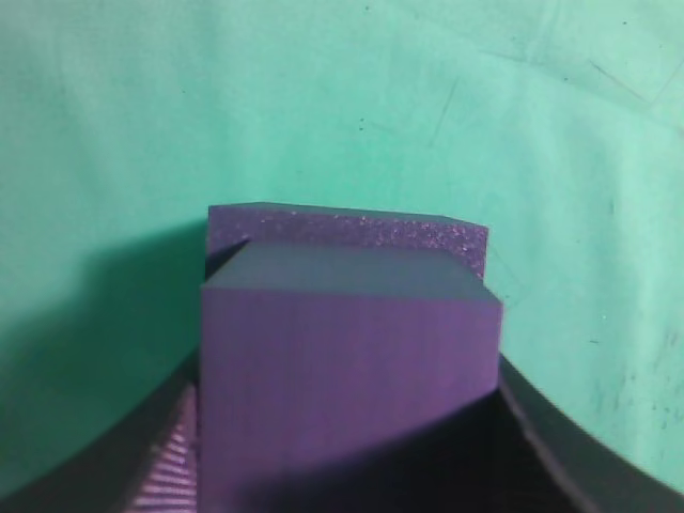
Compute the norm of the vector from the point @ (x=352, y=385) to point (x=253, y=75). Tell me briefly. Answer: approx 0.170 m
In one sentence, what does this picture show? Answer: It shows a close-up of a purple, block-shaped form with flat faces in front of a green surface.
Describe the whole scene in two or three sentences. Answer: A boxy purple form fills the lower middle of the view, with another purple edge with a speckled look just behind it. Dark parts and a ribbed purple piece can be seen near the bottom. The background is a green surface with fine scratches and dark specks, and a shadow falls across its left side.
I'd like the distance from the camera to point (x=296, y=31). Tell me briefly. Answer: Depth: 0.226 m.
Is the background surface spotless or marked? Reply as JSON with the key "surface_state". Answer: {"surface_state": "marked"}
